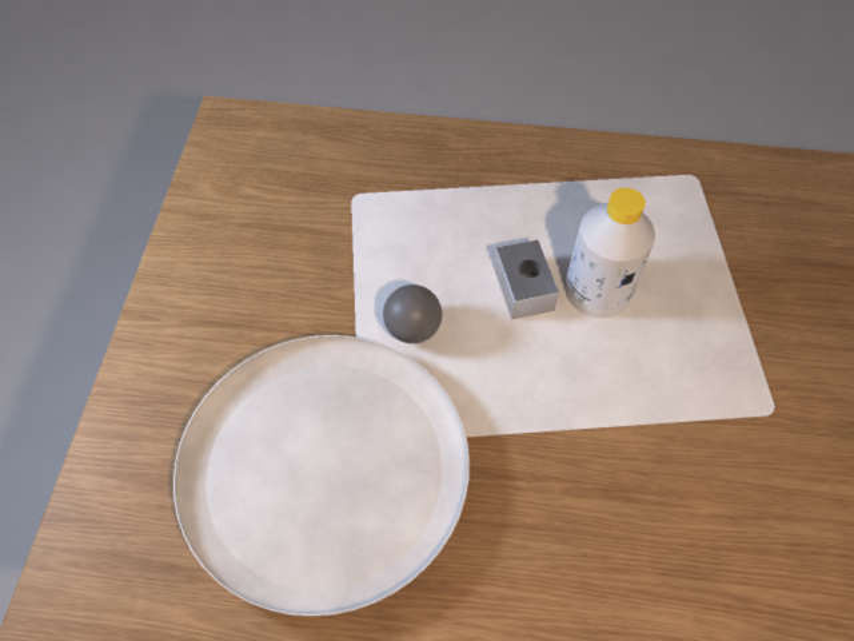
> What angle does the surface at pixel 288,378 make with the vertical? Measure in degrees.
88 deg
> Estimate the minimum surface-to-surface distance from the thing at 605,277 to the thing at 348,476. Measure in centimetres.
16.2 cm
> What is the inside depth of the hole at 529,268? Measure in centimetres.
2.5 cm
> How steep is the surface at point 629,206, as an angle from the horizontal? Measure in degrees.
0 deg
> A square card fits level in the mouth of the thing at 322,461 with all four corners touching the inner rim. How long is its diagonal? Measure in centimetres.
24.4 cm
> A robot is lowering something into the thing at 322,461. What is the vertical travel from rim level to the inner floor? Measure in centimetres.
1.6 cm
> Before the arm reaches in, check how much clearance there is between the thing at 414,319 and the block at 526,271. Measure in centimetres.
6.7 cm
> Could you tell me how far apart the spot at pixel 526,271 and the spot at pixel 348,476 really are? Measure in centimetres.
26.5 cm
